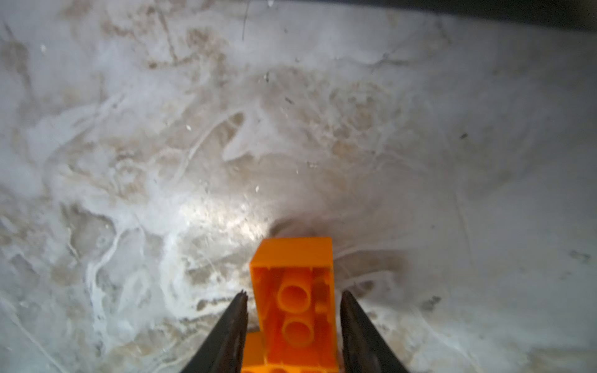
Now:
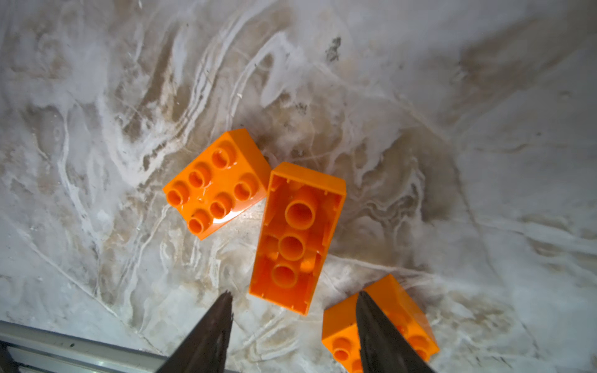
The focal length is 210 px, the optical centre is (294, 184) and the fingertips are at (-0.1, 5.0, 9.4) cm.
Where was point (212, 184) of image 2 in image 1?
out of view
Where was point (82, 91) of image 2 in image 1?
[152, 222]
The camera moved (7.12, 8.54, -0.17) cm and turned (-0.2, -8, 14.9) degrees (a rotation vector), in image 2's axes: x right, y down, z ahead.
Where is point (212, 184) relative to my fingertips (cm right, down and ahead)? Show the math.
In image 1: out of view, so can't triangulate
Depth by eye ≈ 9.8 cm
Right of the camera = (x - centre x) * depth / focal length = (212 - 294) * 9.8 / 210 = -3.8 cm
Down from the camera = (y - centre y) * depth / focal length = (184 - 184) * 9.8 / 210 = 0.0 cm
Offset = (right, down, depth) - fingertips = (-3.8, 0.0, 9.8) - (-0.1, 5.0, 9.4) = (-3.7, -5.0, 0.4) cm
Is that point where the fingertips would close? no
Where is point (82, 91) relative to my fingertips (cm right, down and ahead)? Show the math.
In image 1: (152, 222)
Lens distortion: small
Without the rotation = (152, 222) rotated by (0.2, 8, -14.9) degrees = (204, 247)
Parallax in y = 247 - 91 = 156 px
Pixels from centre = 247 - 184 = 63 px
Depth = (focal length * move down - pixels from centre * move ahead) / parallax = (210 * 8.54 - 63 * (-0.17)) / 156 = (1793.4 - (-10.71)) / 156 = 1804.11 / 156 = 11.6 cm
Right of the camera ≈ -11.8 cm
Down from the camera ≈ -4.8 cm
Offset = (right, down, depth) - fingertips = (-11.8, -4.8, 11.6) - (-0.1, 5.0, 9.4) = (-11.7, -9.8, 2.2) cm
Is that point where the fingertips would close? no
